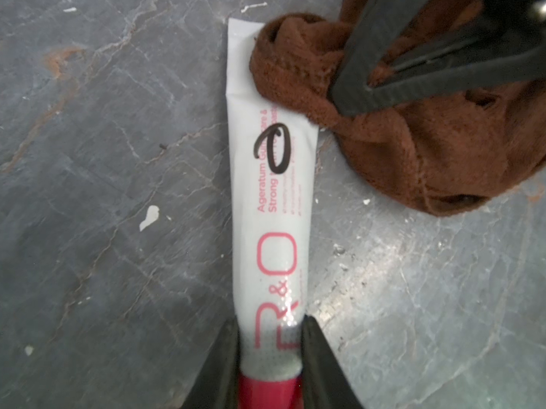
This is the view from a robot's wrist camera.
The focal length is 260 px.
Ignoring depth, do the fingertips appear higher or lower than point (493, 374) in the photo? Higher.
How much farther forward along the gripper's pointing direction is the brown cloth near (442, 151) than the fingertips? Roughly 1.7 inches.
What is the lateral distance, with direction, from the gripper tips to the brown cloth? 3.0 inches to the right.
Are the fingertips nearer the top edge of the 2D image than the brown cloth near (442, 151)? No.
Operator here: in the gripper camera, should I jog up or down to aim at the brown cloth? Up.
